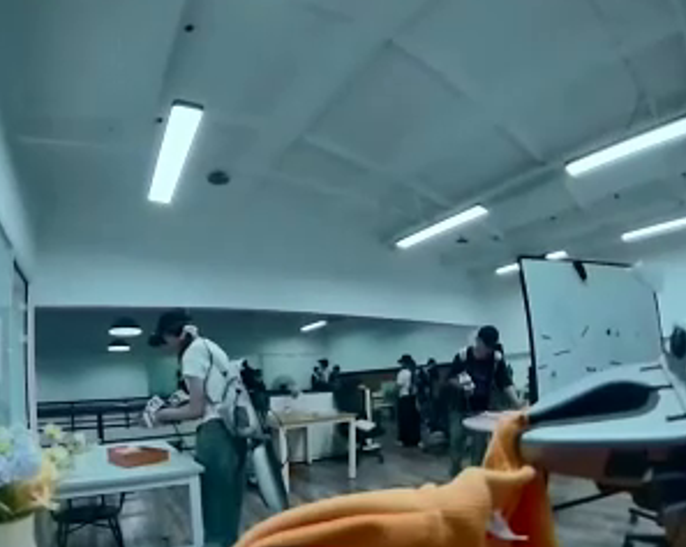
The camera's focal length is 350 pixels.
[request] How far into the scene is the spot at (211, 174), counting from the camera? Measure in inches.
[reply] It's about 107.6 in away.
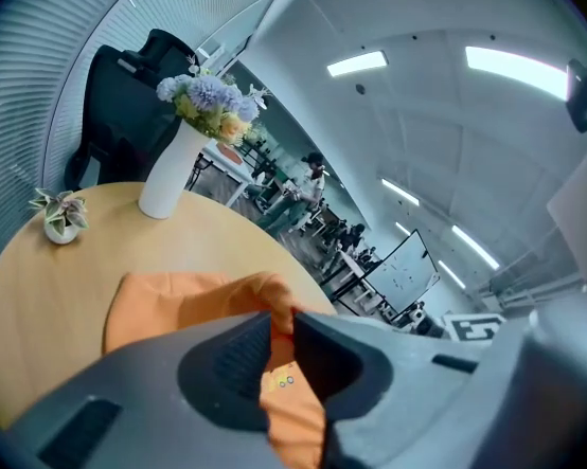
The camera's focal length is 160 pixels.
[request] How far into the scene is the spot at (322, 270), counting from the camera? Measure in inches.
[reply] It's about 148.7 in away.
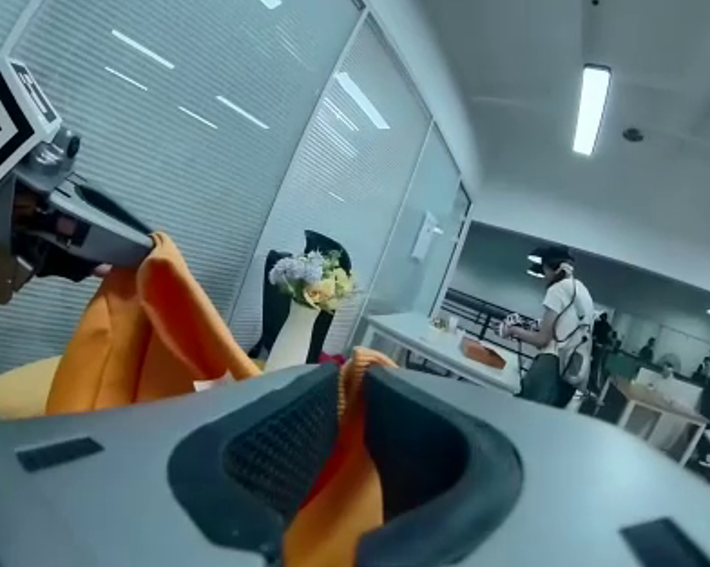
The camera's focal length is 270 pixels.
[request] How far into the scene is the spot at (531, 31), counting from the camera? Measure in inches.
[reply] It's about 57.7 in away.
